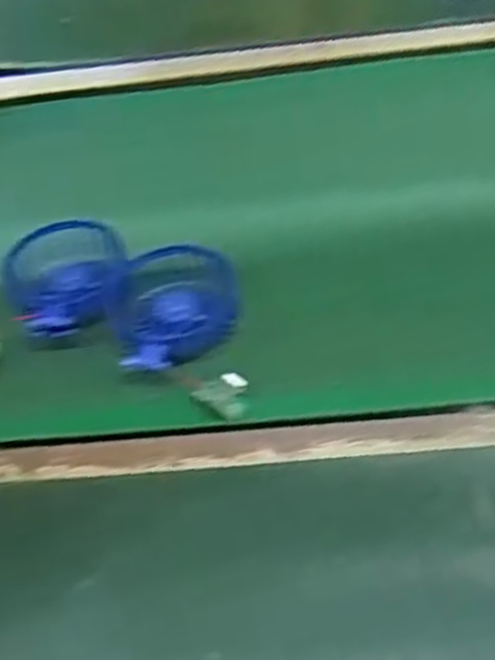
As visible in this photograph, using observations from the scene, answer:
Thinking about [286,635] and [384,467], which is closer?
[286,635]

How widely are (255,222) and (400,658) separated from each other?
22.90 inches

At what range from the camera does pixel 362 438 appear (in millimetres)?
489

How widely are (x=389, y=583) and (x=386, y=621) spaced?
2.1 cm

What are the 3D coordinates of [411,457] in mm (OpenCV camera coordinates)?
(97, 75, 466)

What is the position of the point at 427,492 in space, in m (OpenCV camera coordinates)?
(0.102, 0.092, 0.447)

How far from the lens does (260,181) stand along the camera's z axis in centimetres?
88.1

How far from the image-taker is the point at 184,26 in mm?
999

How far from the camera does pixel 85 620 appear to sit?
0.424 m

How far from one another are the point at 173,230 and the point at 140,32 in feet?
0.911

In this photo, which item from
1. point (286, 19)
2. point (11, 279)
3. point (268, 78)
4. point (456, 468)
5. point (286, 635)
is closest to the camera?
point (286, 635)

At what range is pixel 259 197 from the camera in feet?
2.914

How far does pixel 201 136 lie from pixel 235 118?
3.9 centimetres

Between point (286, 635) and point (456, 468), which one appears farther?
point (456, 468)

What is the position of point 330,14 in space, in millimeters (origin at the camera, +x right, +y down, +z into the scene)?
(93, -344, 946)

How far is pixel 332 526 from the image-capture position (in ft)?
1.462

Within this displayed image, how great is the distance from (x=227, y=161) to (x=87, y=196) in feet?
0.489

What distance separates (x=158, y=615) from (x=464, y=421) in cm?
21.5

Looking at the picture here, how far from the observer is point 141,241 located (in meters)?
0.873

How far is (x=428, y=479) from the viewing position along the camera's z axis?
45.3cm

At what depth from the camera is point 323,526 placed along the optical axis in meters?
0.447

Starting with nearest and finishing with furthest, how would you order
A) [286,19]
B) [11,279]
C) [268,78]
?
[11,279] → [268,78] → [286,19]
